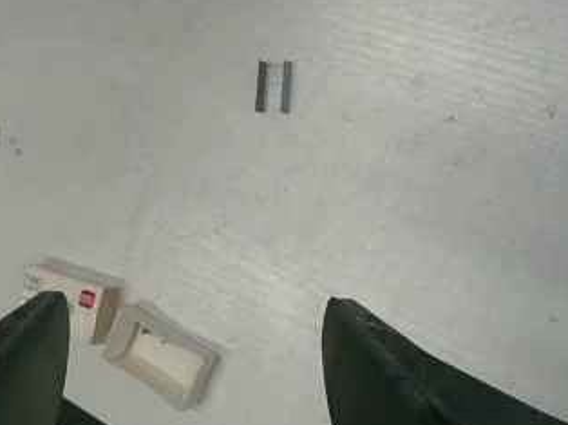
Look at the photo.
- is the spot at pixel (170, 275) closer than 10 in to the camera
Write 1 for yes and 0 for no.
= 0
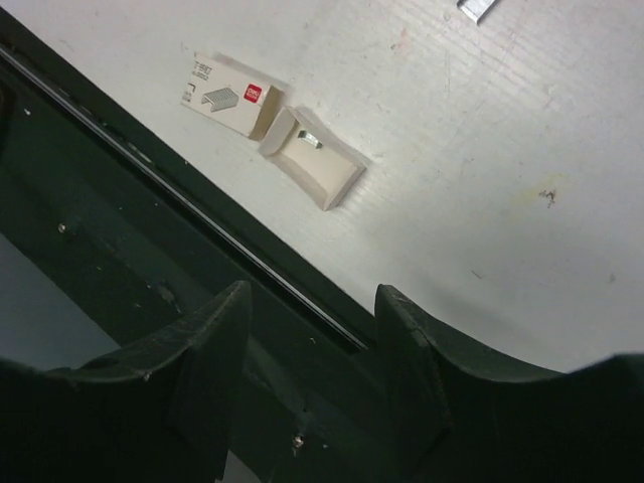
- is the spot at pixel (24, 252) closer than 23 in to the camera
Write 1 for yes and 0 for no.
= 1
